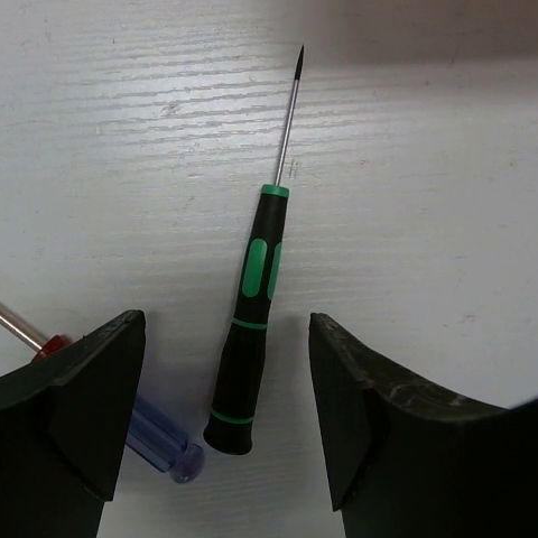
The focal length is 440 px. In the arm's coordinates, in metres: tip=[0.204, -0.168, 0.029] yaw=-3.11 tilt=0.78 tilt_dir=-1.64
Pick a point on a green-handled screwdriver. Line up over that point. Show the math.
Green-handled screwdriver: at (228, 432)
Spot straight below the gripper: (222, 312)
Offset right in the image ≈ 0.002 m
Offset up in the image ≈ -0.042 m
Image right, in the arm's axes = (cos(yaw), sin(yaw)) = (cos(-3.11), sin(-3.11)) = (-1.000, -0.032)
Image up, in the arm's axes = (-sin(yaw), cos(yaw)) = (0.032, -1.000)
Move = offset right × image right + offset up × image up = 0.002 × (-1.000, -0.032) + (-0.042) × (0.032, -1.000) = (-0.003, 0.042) m
Target = tip + move = (0.204, -0.168) + (-0.003, 0.042) = (0.201, -0.126) m
Length of the move = √((-0.003)² + 0.042²) = 0.042 m
Lined up before moving (within 0.02 m)? 0.042 ≥ 0.02, so no
